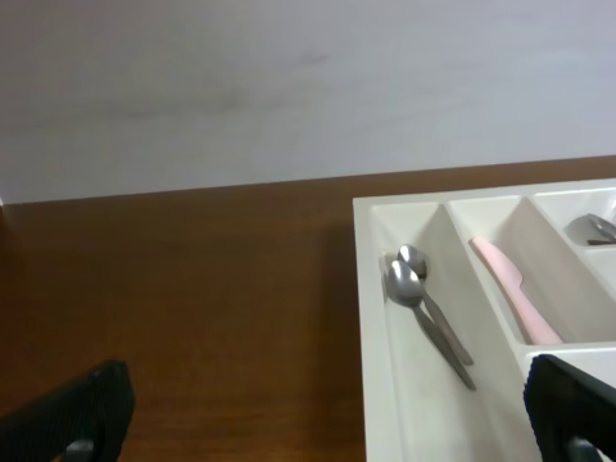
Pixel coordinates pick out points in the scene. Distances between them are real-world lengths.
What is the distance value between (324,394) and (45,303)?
0.319 meters

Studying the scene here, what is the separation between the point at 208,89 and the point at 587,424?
591mm

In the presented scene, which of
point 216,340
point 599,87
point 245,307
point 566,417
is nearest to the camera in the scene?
point 566,417

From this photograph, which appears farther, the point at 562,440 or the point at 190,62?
the point at 190,62

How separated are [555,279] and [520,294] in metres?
0.030

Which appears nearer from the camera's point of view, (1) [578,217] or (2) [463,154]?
(1) [578,217]

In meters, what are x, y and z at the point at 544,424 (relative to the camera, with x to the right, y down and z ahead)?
(0.051, 0.041, 0.085)

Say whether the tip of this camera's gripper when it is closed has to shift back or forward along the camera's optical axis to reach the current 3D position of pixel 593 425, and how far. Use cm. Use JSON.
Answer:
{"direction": "back", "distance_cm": 2.6}

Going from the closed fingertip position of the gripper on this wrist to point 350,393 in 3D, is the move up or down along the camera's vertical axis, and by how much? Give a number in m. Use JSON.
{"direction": "down", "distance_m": 0.081}

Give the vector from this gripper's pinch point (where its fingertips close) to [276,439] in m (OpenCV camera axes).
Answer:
(-0.025, 0.102, 0.176)

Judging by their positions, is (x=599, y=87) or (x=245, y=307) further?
(x=599, y=87)

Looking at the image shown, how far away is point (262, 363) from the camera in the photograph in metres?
0.330

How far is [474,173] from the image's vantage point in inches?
22.89

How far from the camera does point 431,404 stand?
273 mm

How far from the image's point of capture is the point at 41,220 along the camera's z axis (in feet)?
2.060

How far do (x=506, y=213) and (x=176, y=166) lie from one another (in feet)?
1.536

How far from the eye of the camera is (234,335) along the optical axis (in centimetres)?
36.2

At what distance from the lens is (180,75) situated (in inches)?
22.68

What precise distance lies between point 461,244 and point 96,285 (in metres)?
0.376

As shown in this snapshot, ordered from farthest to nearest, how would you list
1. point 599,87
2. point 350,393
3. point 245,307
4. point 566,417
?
point 599,87 → point 245,307 → point 350,393 → point 566,417

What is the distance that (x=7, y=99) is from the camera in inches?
24.09

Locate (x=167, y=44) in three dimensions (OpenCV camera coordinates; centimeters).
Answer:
(-18.4, -24.6, 55.8)

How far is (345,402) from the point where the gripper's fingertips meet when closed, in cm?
21.2

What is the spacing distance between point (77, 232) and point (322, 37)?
1.364ft

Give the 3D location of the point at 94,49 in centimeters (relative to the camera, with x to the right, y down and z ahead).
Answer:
(-28.5, -24.3, 57.1)

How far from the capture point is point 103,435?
87 mm

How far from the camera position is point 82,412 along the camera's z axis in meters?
0.080
